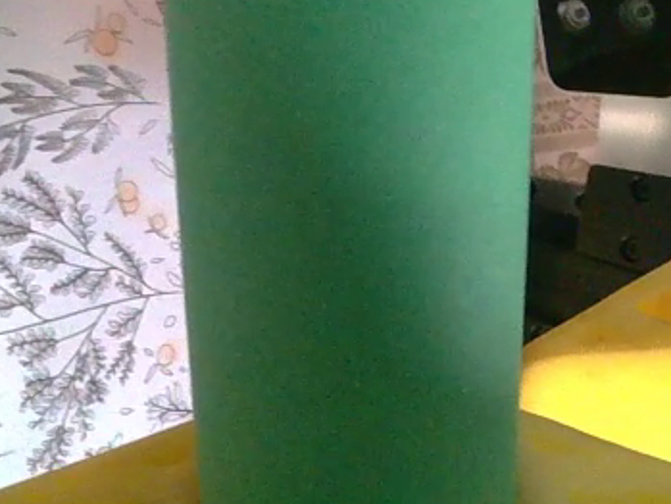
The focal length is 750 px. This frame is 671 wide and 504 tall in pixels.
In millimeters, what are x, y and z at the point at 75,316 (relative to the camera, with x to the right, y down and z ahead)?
(-96, 23, 281)

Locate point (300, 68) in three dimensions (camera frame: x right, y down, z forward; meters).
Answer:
(-0.002, -0.012, 0.046)

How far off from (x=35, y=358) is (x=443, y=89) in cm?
25.1

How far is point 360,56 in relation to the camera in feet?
0.150

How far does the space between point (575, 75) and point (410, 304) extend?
16.1cm

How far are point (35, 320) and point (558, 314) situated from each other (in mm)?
178

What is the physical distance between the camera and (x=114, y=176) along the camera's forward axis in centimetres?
29.7

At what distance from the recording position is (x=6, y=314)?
0.259m

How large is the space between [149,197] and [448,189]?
0.904 feet

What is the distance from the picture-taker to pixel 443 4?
1.81 inches

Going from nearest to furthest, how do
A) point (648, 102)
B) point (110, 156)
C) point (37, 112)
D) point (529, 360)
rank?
point (529, 360), point (648, 102), point (37, 112), point (110, 156)

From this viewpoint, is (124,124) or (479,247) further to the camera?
(124,124)

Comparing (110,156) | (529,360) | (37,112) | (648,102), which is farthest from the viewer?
(110,156)

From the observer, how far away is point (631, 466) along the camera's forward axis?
76 mm

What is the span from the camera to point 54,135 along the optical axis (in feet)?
0.900

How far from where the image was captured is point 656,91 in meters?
0.177

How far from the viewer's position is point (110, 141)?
0.295 metres

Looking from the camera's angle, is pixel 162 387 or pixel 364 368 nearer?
pixel 364 368

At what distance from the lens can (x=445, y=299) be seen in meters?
0.052

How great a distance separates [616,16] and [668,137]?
0.033 m

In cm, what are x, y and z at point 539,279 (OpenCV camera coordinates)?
(5.5, 0.7, 20.5)

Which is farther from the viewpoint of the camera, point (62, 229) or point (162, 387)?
point (162, 387)
